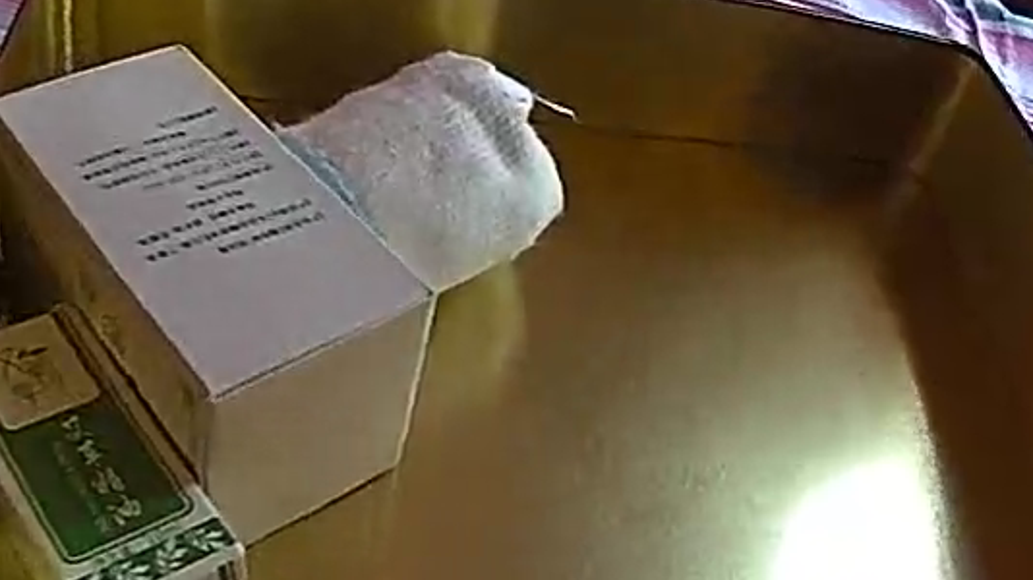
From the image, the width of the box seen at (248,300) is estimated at 0.055 m.
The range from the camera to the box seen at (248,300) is 0.212 m.
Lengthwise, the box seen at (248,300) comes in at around 0.109 m.
